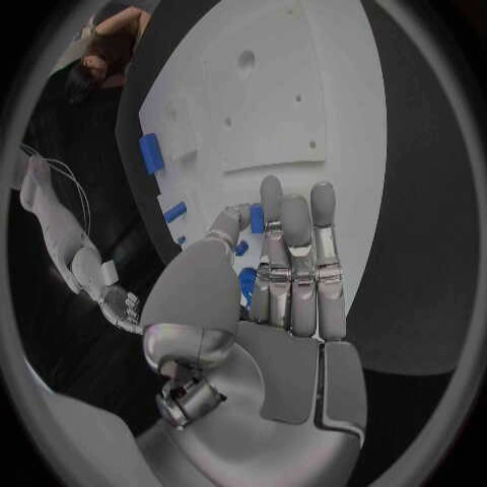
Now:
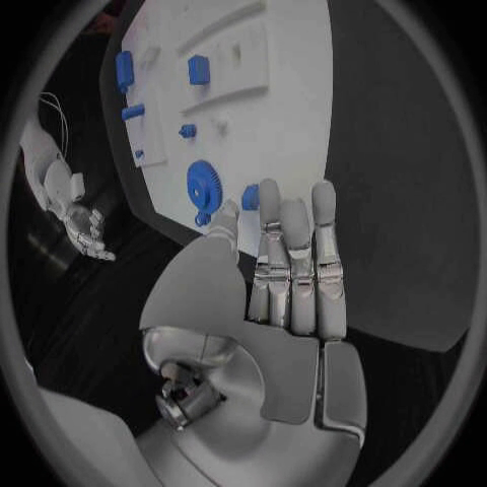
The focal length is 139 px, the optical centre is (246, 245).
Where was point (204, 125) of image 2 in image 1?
[258, 246]
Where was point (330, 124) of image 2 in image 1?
[366, 265]
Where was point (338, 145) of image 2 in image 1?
[369, 278]
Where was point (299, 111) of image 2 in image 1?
[345, 258]
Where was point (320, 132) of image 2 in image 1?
[358, 272]
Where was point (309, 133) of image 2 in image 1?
[350, 272]
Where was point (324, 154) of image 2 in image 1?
[358, 284]
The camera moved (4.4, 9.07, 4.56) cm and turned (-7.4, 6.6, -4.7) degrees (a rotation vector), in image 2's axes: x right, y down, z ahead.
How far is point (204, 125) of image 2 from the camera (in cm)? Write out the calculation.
In image 1: (258, 246)
Lens distortion: too large to triangulate
Depth by eye ≈ 13.6 cm
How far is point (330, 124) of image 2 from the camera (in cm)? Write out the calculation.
In image 1: (366, 265)
Lens distortion: too large to triangulate
Depth by eye ≈ 8.5 cm
